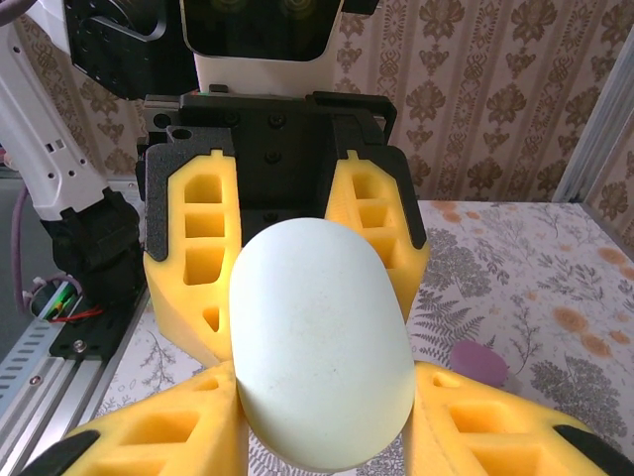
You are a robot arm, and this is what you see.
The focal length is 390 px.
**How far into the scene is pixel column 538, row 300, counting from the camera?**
516 millimeters

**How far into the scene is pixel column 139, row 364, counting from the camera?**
431 millimeters

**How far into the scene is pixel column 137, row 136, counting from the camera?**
709 millimeters

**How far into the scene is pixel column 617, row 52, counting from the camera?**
618 millimeters

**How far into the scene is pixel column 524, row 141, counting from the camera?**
714 millimeters

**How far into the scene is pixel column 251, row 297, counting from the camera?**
90 millimeters

